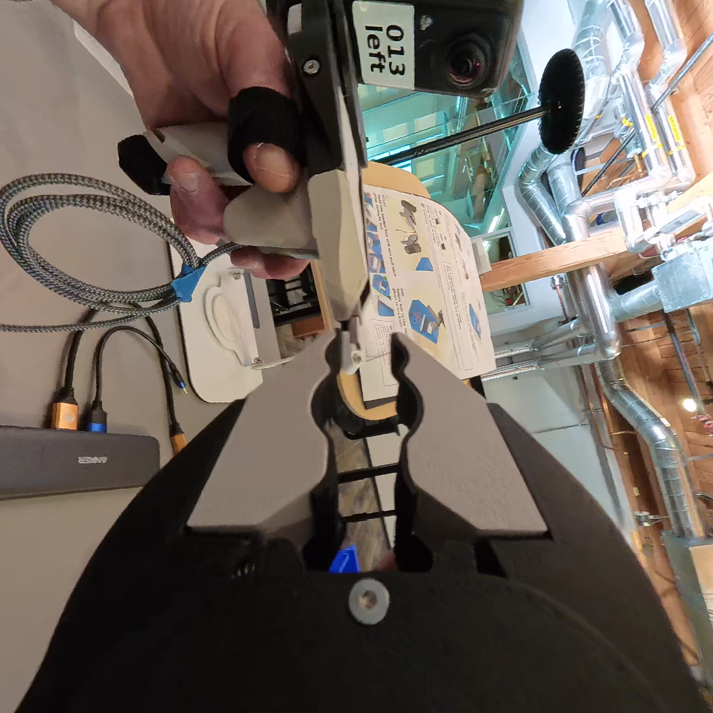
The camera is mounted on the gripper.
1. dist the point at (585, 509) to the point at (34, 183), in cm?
21.8 cm
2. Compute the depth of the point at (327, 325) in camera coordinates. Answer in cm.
39.6 cm
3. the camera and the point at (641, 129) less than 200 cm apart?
nope
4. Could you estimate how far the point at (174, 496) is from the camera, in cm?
6.9 cm
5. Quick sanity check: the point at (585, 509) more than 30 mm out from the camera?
yep
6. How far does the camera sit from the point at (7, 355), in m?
0.215 m
